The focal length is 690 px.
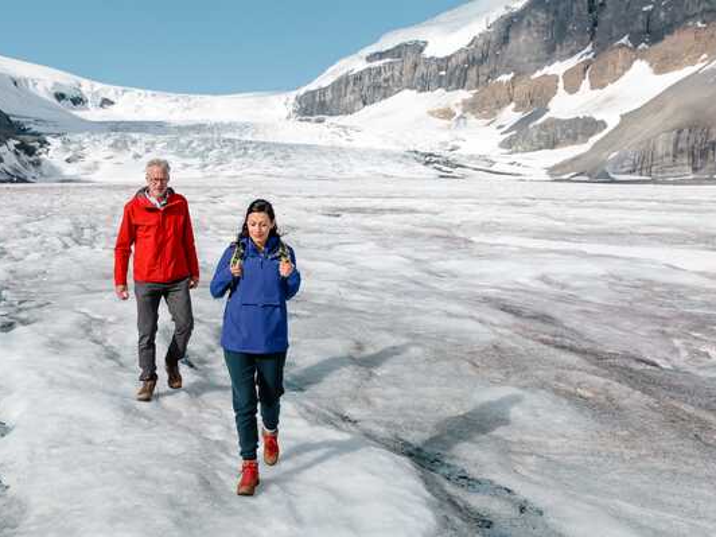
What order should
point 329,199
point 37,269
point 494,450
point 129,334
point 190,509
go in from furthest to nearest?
point 329,199 > point 37,269 > point 129,334 > point 494,450 > point 190,509

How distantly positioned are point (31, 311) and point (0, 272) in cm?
360

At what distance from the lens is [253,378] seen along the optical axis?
4505 millimetres

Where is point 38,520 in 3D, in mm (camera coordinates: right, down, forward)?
(-1764, 1389, 3868)

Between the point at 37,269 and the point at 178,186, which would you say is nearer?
the point at 37,269

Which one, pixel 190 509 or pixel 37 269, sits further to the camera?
pixel 37 269

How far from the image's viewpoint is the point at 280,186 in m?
51.1

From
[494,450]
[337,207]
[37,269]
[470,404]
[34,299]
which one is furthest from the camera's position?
[337,207]

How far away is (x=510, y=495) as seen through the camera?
4.59 metres

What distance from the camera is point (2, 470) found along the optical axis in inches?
176

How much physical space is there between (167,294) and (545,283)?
8523mm

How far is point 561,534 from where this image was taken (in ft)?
13.4

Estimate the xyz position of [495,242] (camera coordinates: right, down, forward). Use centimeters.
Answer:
(375, -70, 1883)

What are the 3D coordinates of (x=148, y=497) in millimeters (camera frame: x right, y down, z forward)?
(-1237, 1353, 4132)

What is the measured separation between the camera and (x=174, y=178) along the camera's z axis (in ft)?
228

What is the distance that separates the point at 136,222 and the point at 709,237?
62.6ft

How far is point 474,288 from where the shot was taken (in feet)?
39.9

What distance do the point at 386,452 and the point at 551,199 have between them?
35.4 m

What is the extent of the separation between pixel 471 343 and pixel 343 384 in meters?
2.19

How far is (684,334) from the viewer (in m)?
9.53

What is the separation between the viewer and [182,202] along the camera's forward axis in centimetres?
611

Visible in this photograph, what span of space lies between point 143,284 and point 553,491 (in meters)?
3.65

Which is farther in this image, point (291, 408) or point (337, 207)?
point (337, 207)
